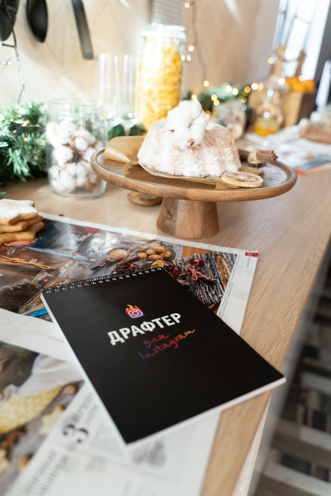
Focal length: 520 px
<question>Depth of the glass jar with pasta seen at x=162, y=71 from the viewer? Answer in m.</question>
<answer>Its depth is about 1.065 m.</answer>
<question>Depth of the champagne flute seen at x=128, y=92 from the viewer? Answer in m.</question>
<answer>Its depth is about 1.041 m.</answer>
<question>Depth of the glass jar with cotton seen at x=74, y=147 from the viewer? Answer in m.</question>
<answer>Its depth is about 0.834 m.</answer>
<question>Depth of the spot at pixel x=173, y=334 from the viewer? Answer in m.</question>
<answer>Its depth is about 0.560 m.</answer>
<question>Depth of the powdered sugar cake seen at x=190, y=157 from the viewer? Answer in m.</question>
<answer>Its depth is about 0.722 m.</answer>
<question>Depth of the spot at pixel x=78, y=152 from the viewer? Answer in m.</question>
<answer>Its depth is about 0.841 m.</answer>
